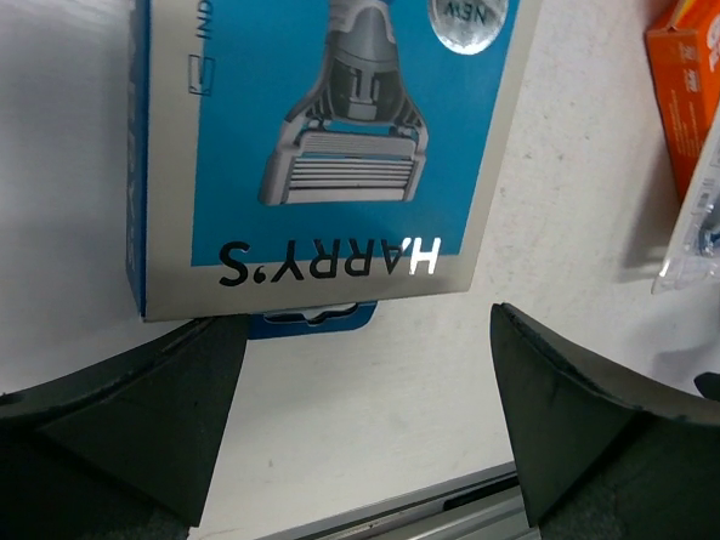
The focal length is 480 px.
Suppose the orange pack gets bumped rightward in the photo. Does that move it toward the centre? no
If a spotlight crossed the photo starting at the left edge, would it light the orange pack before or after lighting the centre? after
